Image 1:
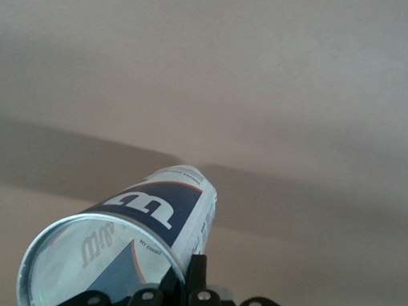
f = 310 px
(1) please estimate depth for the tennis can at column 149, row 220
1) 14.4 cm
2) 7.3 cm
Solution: 1)
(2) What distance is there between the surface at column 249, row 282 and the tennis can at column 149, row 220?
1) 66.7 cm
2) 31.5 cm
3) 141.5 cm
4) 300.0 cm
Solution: 2)
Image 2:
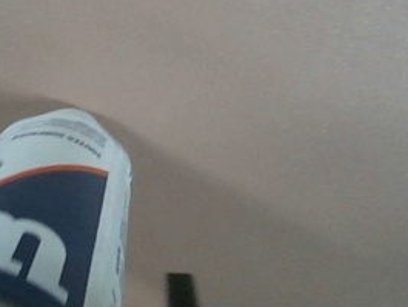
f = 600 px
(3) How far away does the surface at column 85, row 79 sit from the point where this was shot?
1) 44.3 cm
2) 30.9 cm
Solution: 2)
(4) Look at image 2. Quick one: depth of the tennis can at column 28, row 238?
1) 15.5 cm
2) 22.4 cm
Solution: 1)
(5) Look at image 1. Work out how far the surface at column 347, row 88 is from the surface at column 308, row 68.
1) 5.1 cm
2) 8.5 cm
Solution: 1)
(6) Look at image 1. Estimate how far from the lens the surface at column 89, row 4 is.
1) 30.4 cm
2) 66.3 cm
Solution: 1)
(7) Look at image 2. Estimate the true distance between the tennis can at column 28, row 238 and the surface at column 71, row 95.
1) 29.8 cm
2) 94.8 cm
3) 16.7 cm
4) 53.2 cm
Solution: 3)
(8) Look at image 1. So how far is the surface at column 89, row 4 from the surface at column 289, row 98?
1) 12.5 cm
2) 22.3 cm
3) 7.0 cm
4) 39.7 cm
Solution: 2)
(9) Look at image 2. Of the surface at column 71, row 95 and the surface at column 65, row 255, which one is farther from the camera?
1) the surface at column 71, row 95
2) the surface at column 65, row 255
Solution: 1)
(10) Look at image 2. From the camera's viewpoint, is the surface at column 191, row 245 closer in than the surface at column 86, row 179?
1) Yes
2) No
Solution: 2)
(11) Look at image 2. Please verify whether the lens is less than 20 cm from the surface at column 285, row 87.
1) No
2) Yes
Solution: 1)
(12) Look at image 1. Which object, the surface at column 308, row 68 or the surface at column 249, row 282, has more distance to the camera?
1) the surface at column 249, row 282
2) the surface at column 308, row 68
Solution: 1)
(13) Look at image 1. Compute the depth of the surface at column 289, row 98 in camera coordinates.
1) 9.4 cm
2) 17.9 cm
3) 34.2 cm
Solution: 3)
